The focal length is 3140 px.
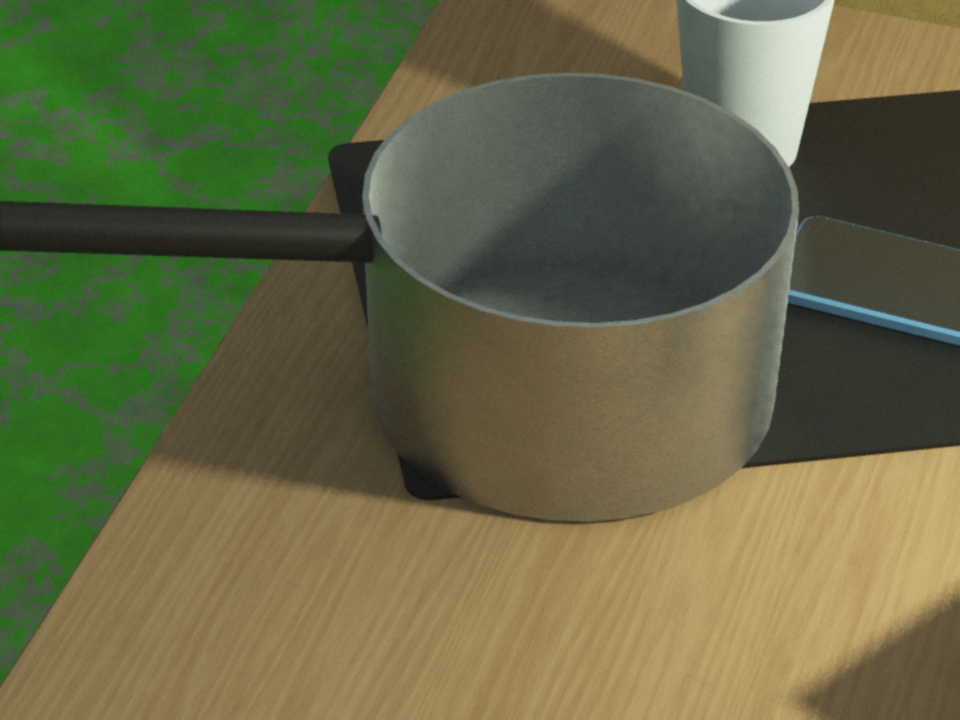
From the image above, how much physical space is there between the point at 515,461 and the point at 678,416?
0.08 meters

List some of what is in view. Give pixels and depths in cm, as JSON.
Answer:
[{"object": "pot", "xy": [544, 244], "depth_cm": 157.3}]

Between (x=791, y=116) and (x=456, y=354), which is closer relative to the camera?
(x=456, y=354)

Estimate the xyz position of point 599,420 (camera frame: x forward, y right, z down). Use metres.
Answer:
(1.396, 0.053, 0.027)

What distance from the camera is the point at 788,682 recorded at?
1359 millimetres

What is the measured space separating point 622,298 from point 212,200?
4.142ft

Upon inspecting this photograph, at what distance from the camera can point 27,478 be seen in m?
2.48

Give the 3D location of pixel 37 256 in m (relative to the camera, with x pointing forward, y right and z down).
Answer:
(2.711, -0.382, -0.089)

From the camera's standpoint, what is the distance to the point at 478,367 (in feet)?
4.56

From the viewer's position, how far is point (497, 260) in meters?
1.57

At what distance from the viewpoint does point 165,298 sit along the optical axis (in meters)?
2.67

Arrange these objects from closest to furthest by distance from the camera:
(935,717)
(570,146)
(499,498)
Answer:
(935,717) → (499,498) → (570,146)

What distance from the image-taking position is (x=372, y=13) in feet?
9.92

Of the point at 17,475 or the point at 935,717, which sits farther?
the point at 17,475

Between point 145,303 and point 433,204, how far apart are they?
116.6 centimetres

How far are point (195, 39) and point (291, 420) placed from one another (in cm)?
153.8

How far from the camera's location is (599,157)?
1542 millimetres

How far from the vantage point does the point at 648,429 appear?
1406 mm
